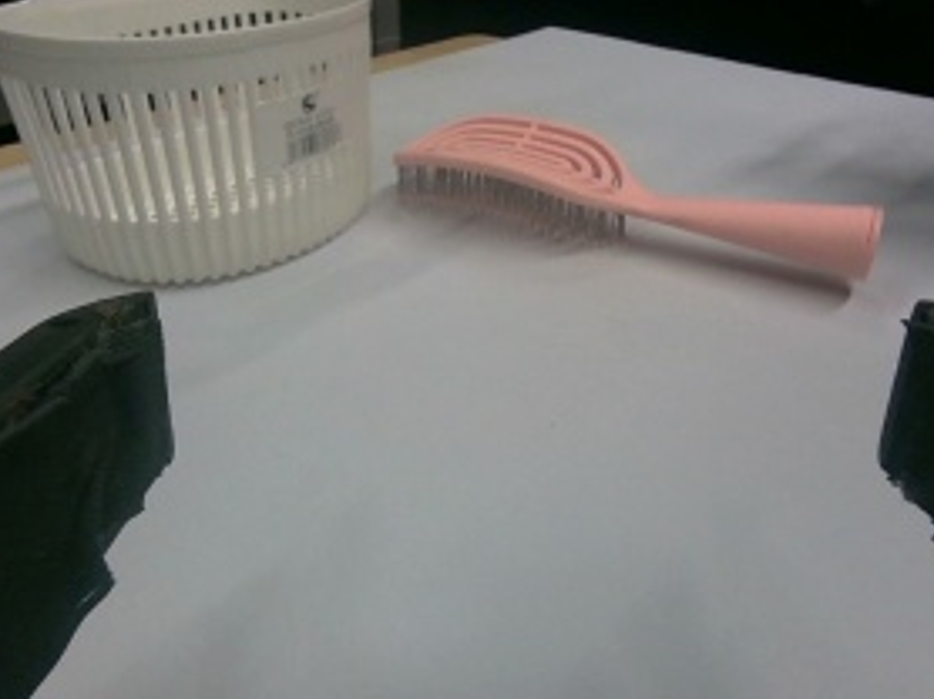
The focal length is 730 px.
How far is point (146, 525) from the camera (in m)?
0.197
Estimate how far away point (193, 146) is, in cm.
27.0
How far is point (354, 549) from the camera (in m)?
0.193
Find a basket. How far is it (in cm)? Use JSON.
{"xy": [183, 129], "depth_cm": 26.6}
